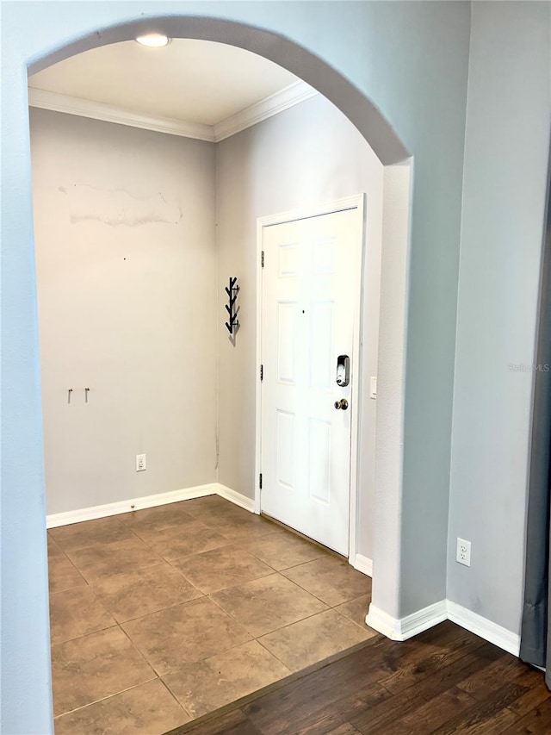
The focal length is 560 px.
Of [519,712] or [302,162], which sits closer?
[519,712]

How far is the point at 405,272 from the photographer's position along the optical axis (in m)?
2.26

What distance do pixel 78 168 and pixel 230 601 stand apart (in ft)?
9.06

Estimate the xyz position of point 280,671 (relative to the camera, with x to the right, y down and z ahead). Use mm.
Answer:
(19, 1190, 2186)

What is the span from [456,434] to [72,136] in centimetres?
293

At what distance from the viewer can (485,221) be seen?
233 cm

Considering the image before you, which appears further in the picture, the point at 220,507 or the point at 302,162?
the point at 220,507

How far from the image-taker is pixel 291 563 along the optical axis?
313 centimetres

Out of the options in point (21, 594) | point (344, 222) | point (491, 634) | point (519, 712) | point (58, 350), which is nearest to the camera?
point (21, 594)

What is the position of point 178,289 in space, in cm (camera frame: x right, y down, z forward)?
(-70, -56, 403)

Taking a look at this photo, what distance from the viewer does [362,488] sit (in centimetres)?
300

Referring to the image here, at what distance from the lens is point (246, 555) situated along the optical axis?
324cm

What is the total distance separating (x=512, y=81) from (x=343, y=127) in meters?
0.99

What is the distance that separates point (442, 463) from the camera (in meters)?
2.49

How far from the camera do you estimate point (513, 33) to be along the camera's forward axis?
2201mm

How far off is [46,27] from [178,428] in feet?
10.1

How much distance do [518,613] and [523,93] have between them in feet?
6.79

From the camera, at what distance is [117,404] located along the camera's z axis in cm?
385

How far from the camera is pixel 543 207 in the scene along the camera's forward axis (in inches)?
83.1

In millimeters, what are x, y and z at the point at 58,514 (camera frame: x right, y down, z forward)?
(-1428, 967, 3668)

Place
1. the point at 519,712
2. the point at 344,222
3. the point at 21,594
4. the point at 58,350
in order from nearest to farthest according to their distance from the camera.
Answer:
the point at 21,594
the point at 519,712
the point at 344,222
the point at 58,350

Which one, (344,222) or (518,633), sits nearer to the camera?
(518,633)

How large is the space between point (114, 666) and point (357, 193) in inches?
97.2
